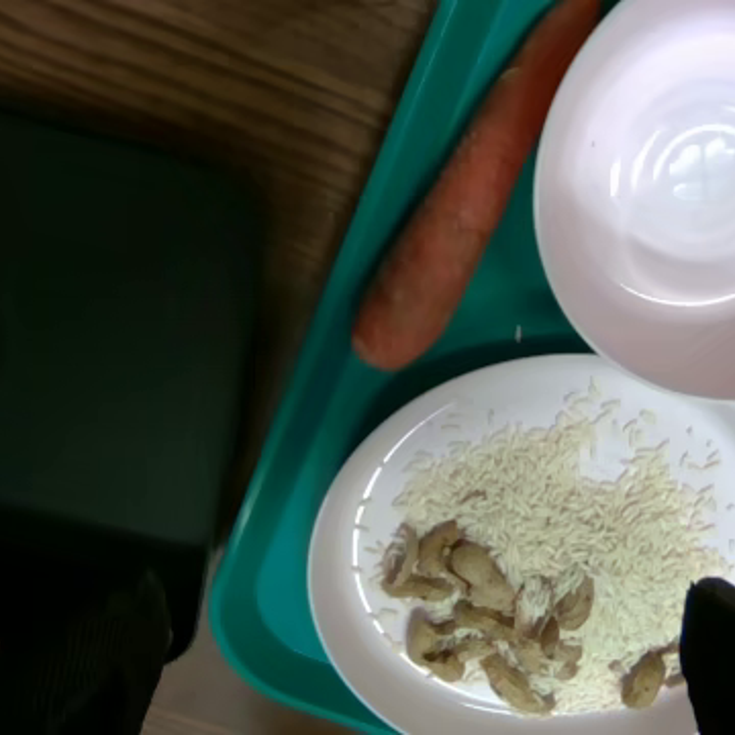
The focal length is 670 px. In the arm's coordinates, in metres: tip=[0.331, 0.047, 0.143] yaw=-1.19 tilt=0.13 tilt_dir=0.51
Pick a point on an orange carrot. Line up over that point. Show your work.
Orange carrot: at (413, 297)
Going straight down, the gripper lands at: (431, 351)
Error right in the image: about -0.006 m
Error up in the image: about 0.018 m
Image right, in the arm's axes = (cos(yaw), sin(yaw)) = (cos(-1.19), sin(-1.19)) = (0.372, -0.928)
Image up, in the arm's axes = (-sin(yaw), cos(yaw)) = (0.928, 0.372)
Move = error right * image right + error up * image up = -0.006 * (0.372, -0.928) + 0.018 * (0.928, 0.372) = (0.014, 0.012) m
New position = tip + move = (0.331, 0.047) + (0.014, 0.012) = (0.345, 0.059) m
Length of the move = sqrt(0.014^2 + 0.012^2) = 0.018 m
Lined up already (within 0.02 m)? 0.018 < 0.02, so yes
